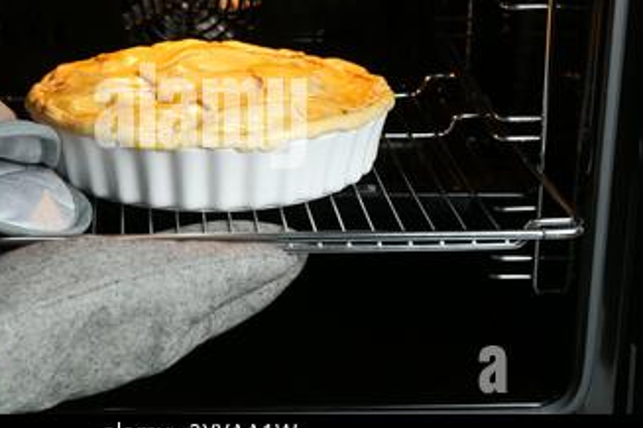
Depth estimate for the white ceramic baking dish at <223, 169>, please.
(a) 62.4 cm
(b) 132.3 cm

b

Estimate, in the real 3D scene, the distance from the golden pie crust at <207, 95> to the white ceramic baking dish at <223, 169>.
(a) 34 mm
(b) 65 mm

b

